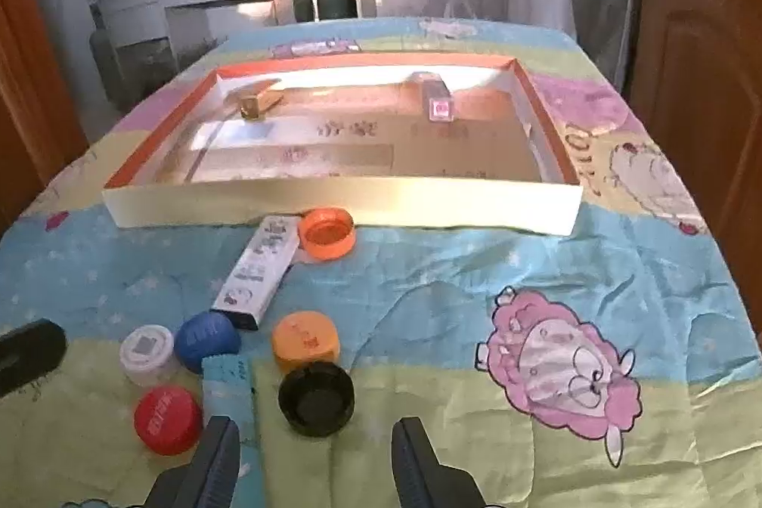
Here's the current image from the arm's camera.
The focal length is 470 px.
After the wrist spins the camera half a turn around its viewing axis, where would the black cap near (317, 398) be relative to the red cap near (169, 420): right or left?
left
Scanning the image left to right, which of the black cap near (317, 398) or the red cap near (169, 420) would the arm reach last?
the black cap
